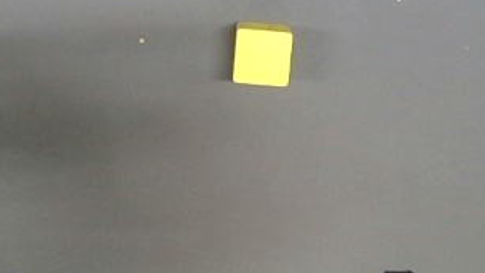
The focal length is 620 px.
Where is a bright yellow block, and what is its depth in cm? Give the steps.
Position in the image: (262, 64)
Edges: (260, 85), (265, 23)
Apparent span = √((265 - 260)² + (85 - 23)²) = 62 px
Real span ≈ 5.5 cm
Depth = focal length · real span / apparent span = 620 · 5.5 / 62 = 55.0 cm
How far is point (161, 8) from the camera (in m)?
0.584
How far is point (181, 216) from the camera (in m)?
0.628
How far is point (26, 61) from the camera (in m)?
0.595
